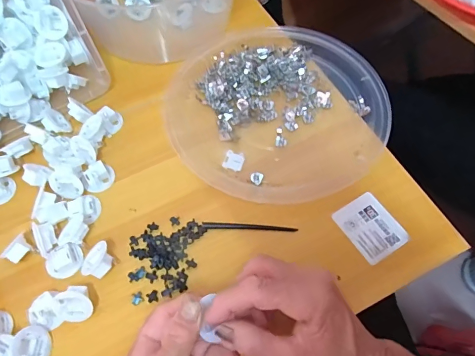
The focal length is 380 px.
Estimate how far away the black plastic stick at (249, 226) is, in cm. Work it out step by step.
Edge pixels: (202, 225), (297, 228)
Real span ≈ 8.9 cm
Apparent span = √((297 - 202)² + (228 - 225)²) = 95 px
Distance from the camera = focal length · real span / apparent span = 380 · 8.9 / 95 = 35.6 cm
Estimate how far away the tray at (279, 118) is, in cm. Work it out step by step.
Edge pixels: (163, 116), (391, 116)
Real span ≈ 25.7 cm
Apparent span = 391 - 163 = 228 px
Distance from the camera = focal length · real span / apparent span = 380 · 25.7 / 228 = 42.8 cm
